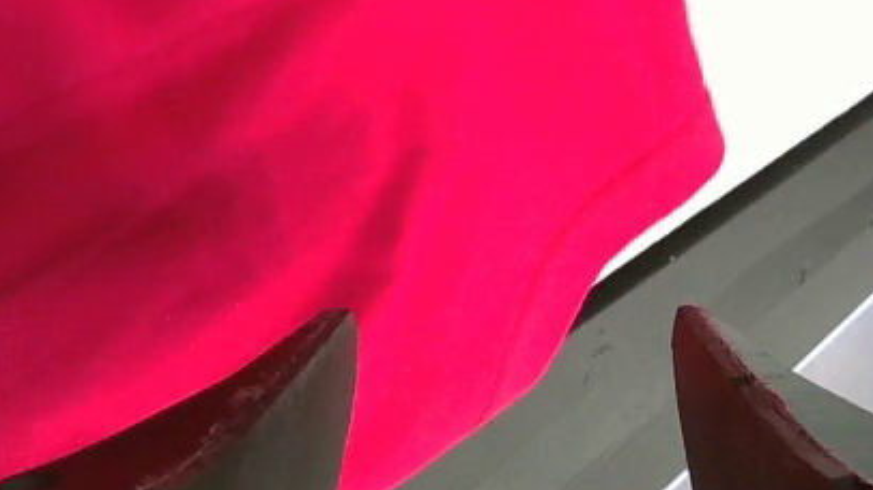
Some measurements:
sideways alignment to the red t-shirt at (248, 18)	left: 1.6 in
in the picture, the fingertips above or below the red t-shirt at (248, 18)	below
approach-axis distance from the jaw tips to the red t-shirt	1.1 in
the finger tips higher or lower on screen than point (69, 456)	higher
